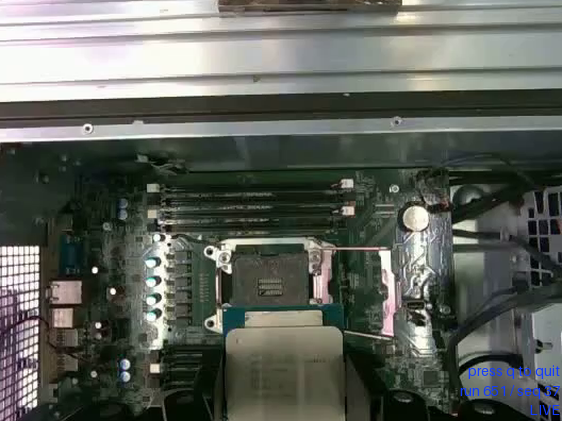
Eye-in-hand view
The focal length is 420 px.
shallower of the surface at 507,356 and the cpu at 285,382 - the cpu at 285,382
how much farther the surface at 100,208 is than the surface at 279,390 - 18 cm
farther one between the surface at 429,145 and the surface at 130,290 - the surface at 130,290
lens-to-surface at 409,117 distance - 19 cm
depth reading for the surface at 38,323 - 29 cm
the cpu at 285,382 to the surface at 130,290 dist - 21 cm
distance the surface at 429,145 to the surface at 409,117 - 8 cm
